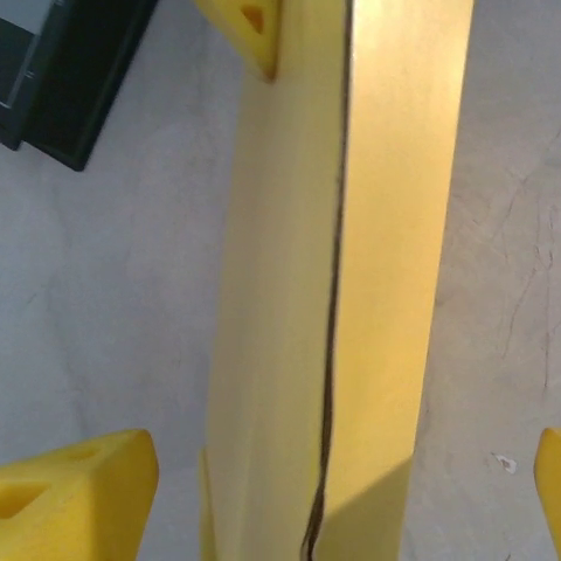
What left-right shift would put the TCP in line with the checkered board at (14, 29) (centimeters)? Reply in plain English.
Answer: The off-center distance of the checkered board at (14, 29) from the gripper centerline is 17.3 cm to the left.
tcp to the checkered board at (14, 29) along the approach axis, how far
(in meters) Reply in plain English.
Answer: The approach depth from the fingertips to the checkered board at (14, 29) is about 0.206 m.
